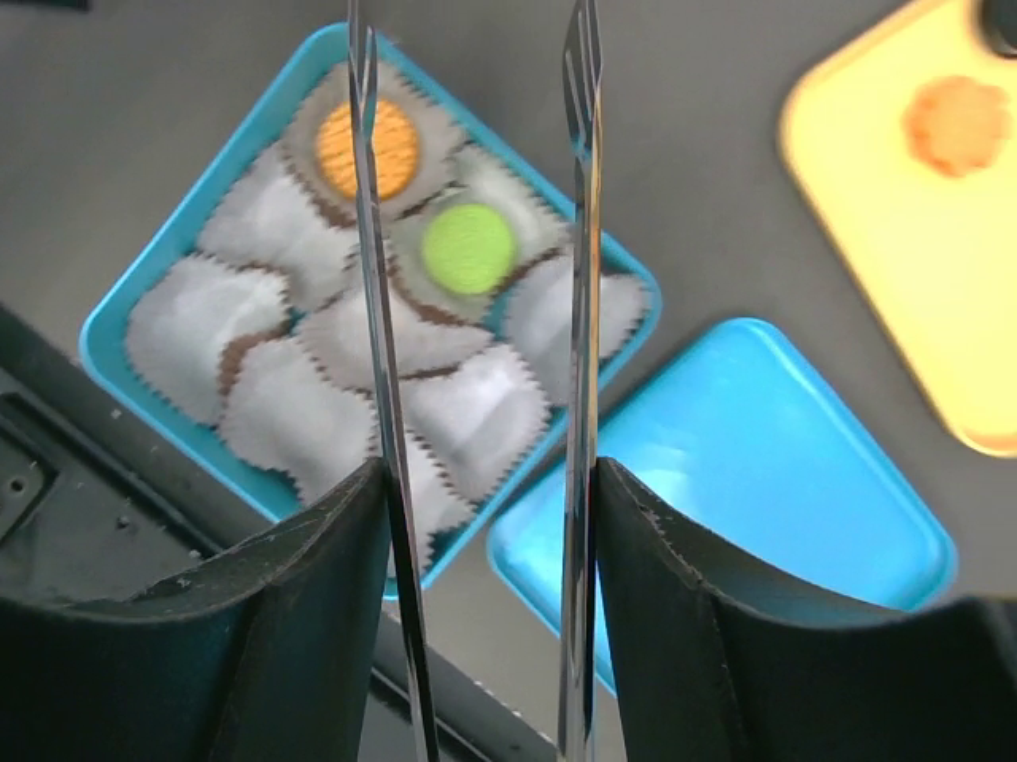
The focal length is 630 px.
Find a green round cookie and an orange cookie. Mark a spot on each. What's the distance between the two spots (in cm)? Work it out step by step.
Green round cookie: pixel (467, 246), depth ≈ 28.8 cm
Orange cookie: pixel (958, 118), depth ≈ 30.1 cm
Offset across the image ≈ 24.8 cm
Depth offset = 30.1 - 28.8 = 1.3 cm
Distance = √(offset across the image² + depth offset²) = √(24.8² + 1.3²) = 24.8 cm
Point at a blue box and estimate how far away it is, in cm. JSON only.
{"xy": [104, 357], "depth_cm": 26.4}
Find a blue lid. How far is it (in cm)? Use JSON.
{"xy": [739, 435], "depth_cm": 32.2}
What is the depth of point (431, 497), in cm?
29.1
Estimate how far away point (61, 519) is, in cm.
31.6
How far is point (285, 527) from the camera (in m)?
0.10
